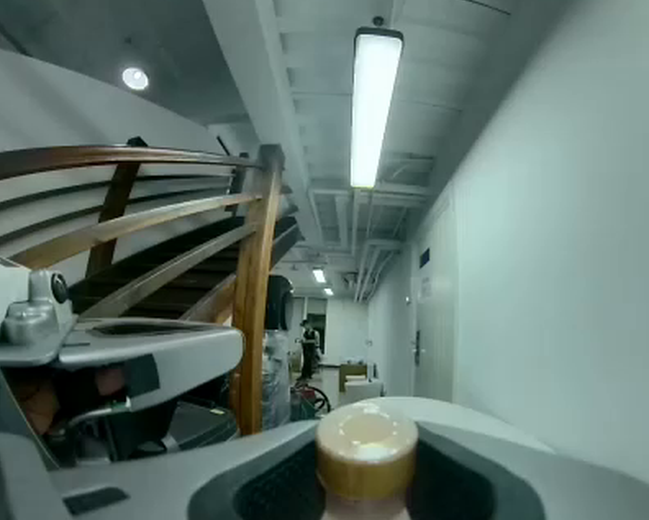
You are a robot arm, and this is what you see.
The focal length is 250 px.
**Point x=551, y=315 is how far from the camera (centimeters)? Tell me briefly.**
Looks like 53.3 centimeters.

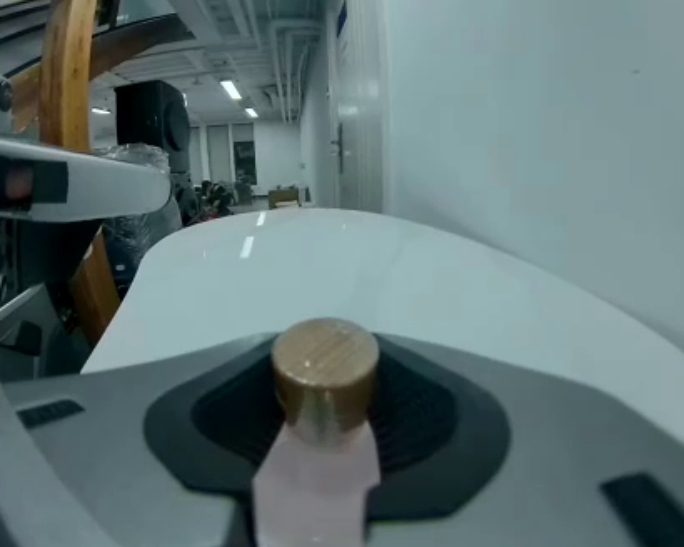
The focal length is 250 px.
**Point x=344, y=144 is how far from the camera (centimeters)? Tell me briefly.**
Looks like 131.4 centimeters.

